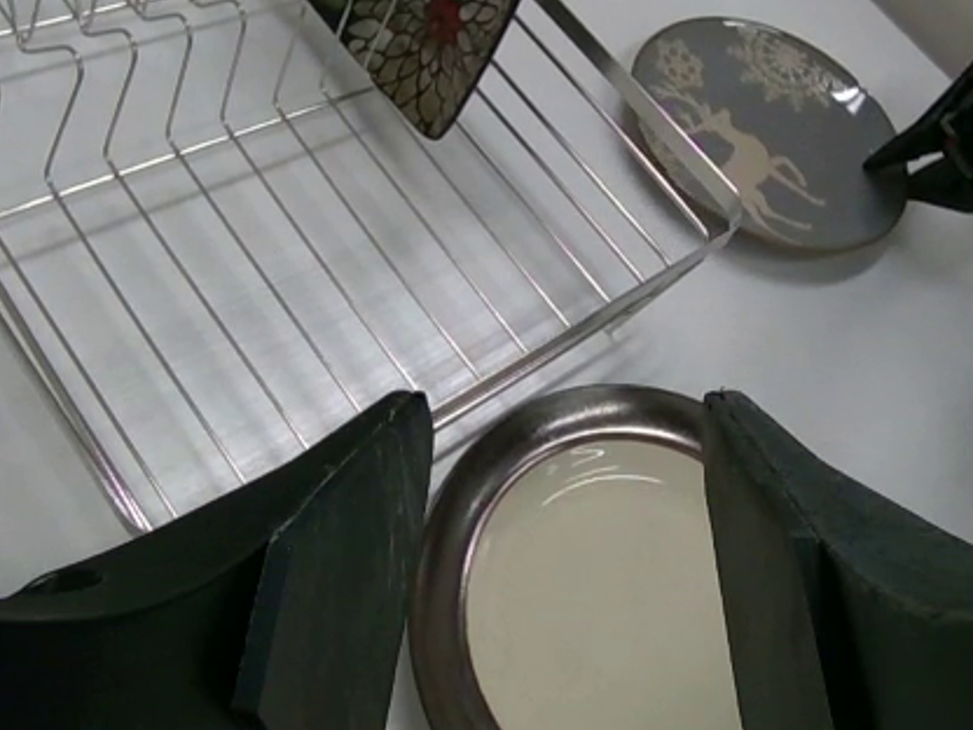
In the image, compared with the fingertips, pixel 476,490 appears lower.
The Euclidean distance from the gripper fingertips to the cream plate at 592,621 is 11.9 in.
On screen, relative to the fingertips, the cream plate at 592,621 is lower.
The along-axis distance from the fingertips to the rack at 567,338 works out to 6.8 in.
